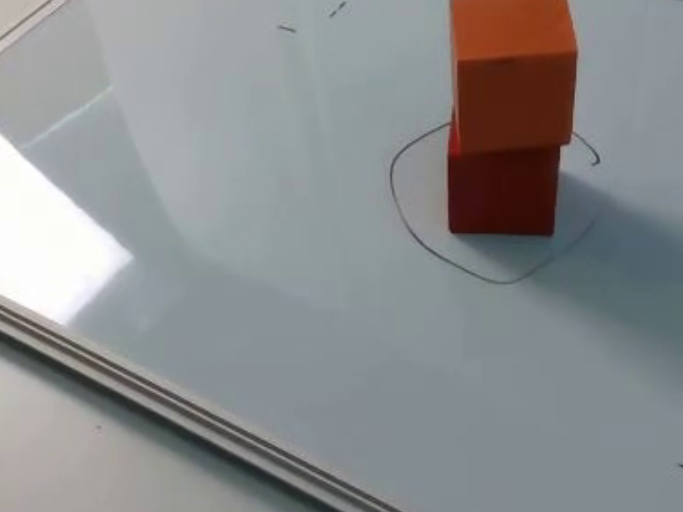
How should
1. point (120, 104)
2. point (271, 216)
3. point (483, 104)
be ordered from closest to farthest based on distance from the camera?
1. point (483, 104)
2. point (271, 216)
3. point (120, 104)

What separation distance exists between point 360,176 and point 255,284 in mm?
88

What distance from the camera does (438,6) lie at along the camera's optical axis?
2.208ft

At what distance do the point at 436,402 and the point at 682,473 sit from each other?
0.10 m

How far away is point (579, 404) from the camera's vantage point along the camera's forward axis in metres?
0.46

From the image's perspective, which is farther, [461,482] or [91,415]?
[91,415]

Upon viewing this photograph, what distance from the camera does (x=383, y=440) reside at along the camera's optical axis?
0.46m

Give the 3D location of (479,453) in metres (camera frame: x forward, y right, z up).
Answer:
(0.450, 0.057, -0.081)

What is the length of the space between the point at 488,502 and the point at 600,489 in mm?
44

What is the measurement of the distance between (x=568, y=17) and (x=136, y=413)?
25.3cm

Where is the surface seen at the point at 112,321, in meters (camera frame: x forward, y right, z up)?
(0.517, -0.108, -0.031)

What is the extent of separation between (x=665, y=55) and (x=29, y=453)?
397mm

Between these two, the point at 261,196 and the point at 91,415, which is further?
the point at 261,196

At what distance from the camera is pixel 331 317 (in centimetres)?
50.6

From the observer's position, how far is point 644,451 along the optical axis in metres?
0.44

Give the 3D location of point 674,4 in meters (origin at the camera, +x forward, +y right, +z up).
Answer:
(0.655, 0.192, 0.145)

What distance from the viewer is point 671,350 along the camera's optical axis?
47.7 cm

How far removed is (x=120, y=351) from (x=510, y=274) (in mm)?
184

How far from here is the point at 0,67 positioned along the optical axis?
26.50 inches

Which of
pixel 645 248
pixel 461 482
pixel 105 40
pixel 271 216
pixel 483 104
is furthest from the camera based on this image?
pixel 105 40

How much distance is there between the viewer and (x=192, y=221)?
559 millimetres

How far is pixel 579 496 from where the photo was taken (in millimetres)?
432
